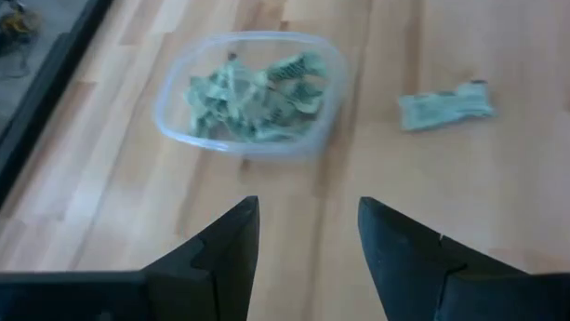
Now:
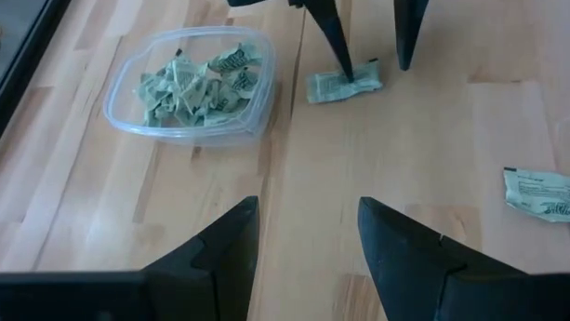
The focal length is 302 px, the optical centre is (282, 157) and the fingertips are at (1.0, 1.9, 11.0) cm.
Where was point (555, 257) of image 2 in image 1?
out of view
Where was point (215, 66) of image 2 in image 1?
[270, 74]
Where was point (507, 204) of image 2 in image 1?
out of view
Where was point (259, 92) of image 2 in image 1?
[324, 108]
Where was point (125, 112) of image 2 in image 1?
[172, 115]
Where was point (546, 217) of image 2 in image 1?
out of view
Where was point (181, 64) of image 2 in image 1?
[237, 71]
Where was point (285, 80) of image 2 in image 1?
[346, 94]
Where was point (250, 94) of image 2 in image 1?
[310, 108]
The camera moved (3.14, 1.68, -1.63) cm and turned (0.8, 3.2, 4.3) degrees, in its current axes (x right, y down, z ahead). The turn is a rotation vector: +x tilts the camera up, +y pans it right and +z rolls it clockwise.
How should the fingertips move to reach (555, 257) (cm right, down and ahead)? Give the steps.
Same point in image 1: out of view, so can't triangulate
Depth by eye ≈ 16.4 cm
Right of the camera ≈ 15.0 cm
Down from the camera ≈ 5.5 cm
Offset = (right, down, depth) - fingertips = (15.0, 5.5, 16.4) - (1.0, 1.9, 11.0) = (14.0, 3.6, 5.4) cm
Between the fingers? no
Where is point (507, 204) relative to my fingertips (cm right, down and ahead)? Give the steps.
Same point in image 1: out of view, so can't triangulate
Depth by eye ≈ 18.0 cm
Right of the camera ≈ 13.6 cm
Down from the camera ≈ 2.8 cm
Offset = (right, down, depth) - fingertips = (13.6, 2.8, 18.0) - (1.0, 1.9, 11.0) = (12.6, 0.9, 7.0) cm
Between the fingers? no
